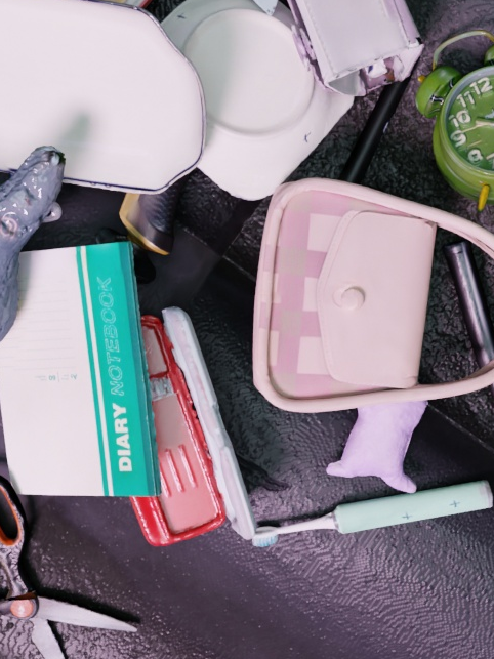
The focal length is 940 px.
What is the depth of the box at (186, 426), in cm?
78.9
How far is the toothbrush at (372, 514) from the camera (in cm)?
85.7
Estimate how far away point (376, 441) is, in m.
0.827
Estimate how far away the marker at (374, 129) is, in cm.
83.2
